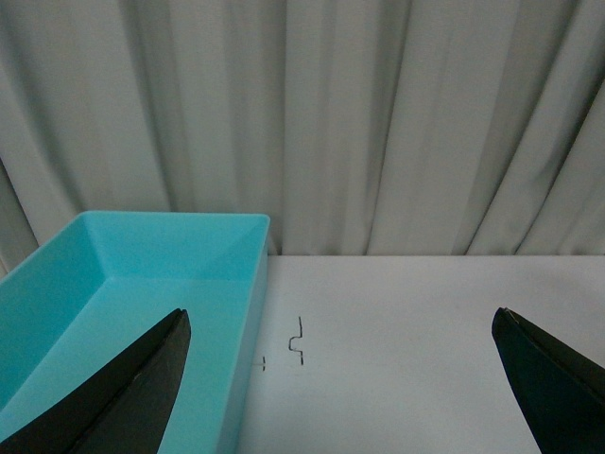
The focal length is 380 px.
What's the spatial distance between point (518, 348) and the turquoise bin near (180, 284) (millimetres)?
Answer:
~470 millimetres.
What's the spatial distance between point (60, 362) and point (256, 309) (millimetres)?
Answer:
~216 millimetres.
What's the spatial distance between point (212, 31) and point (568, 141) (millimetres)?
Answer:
~452 millimetres.
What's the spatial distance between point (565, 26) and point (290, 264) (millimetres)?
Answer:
~430 millimetres.
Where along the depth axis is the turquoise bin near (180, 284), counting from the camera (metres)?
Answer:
~0.505 metres.
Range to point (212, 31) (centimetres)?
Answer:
~39.0 centimetres.
